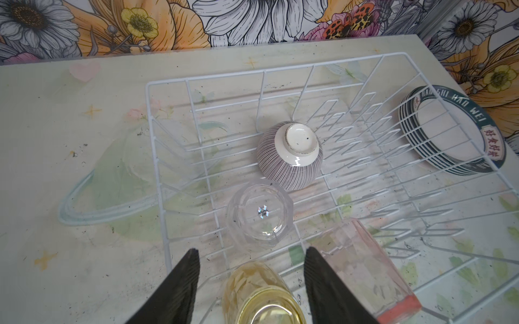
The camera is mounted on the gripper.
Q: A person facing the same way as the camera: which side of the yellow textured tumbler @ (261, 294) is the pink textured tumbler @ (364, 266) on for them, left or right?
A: right
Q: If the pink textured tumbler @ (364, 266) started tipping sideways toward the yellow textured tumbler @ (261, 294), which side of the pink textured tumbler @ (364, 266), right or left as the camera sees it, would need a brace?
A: left
